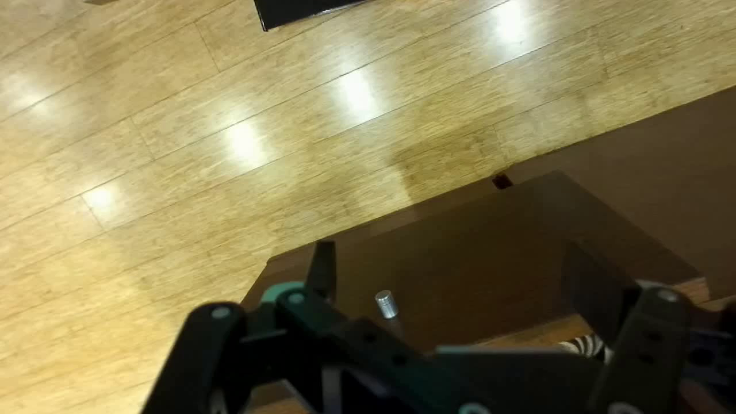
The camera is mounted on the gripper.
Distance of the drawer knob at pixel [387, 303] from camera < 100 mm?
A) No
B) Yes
A) No
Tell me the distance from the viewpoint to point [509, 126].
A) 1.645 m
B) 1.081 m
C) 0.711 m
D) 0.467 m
B) 1.081 m
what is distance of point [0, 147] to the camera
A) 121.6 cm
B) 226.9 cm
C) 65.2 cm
A) 121.6 cm
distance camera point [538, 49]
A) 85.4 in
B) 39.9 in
B) 39.9 in
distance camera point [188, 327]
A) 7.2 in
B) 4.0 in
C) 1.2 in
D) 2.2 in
B) 4.0 in
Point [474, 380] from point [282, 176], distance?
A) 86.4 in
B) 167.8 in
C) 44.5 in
C) 44.5 in
